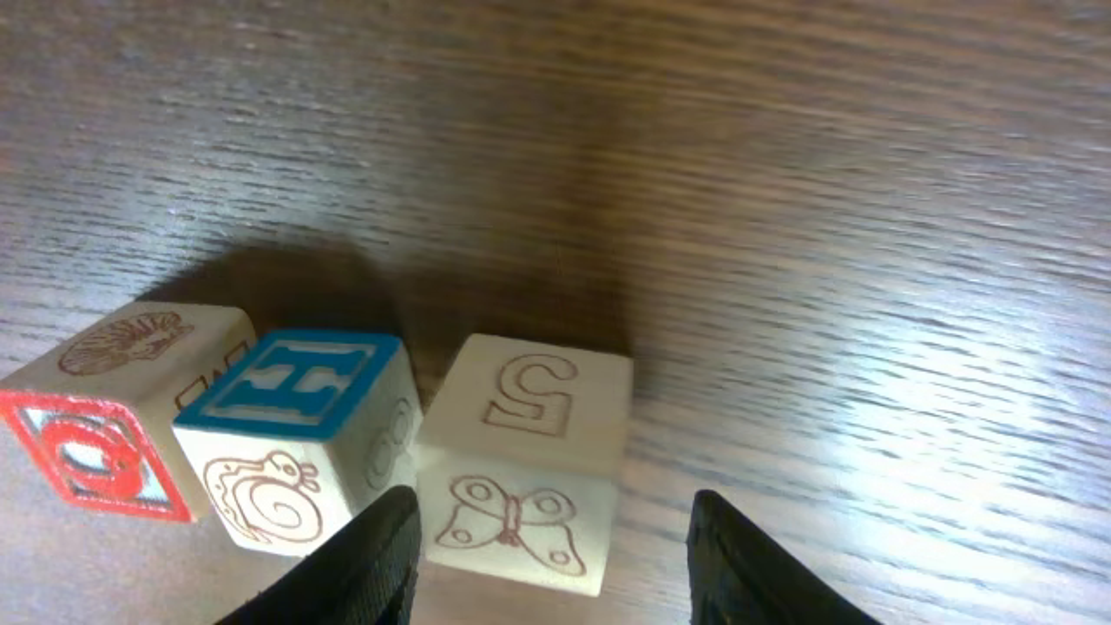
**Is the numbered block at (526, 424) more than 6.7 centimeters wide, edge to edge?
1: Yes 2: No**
2: No

